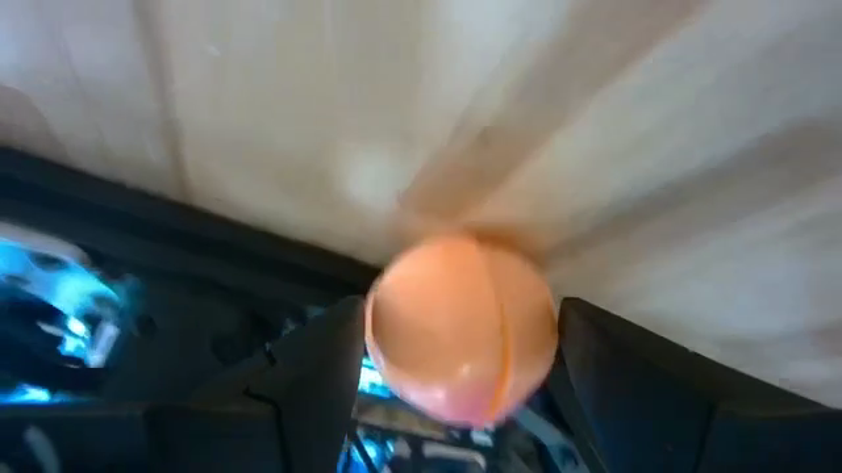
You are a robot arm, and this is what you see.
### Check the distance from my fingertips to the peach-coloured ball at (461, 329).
0.5cm.

